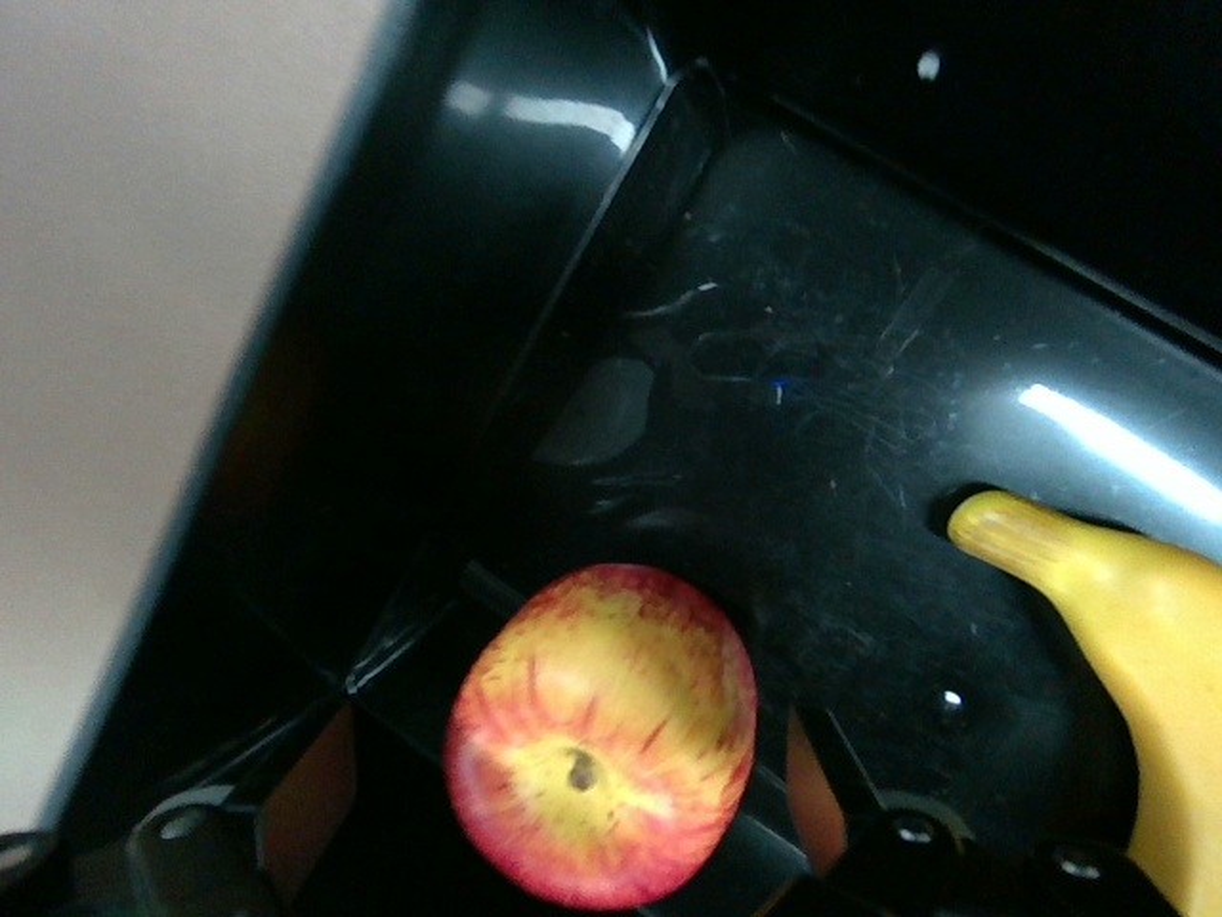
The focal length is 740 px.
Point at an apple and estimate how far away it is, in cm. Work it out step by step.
Position in the image: (600, 736)
Edge pixels: (472, 669), (737, 802)
Size in the image = √((737 - 472)² + (802 - 669)²) = 297 px
Actual size ≈ 6.2 cm
Distance from the camera = focal length × actual size / size in the image = 740 × 6.2 / 297 = 15.4 cm
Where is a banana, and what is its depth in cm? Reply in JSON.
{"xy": [1138, 600], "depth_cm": 15.9}
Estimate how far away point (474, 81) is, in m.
0.124
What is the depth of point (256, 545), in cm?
15.0
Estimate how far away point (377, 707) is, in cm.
23.9
